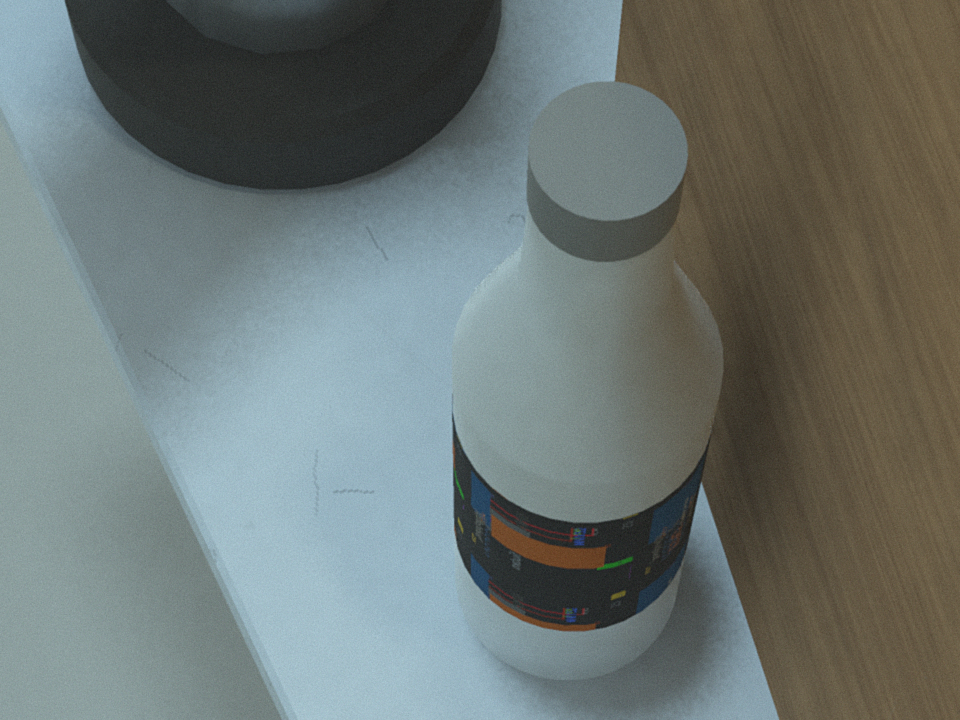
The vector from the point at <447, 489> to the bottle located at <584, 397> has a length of 0.172m.
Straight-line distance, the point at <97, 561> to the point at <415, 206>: 0.789m.
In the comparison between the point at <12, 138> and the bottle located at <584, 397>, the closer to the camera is the bottle located at <584, 397>.
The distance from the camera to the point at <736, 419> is 0.642m.
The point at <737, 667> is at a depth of 0.686m.
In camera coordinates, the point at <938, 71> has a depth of 0.420m.
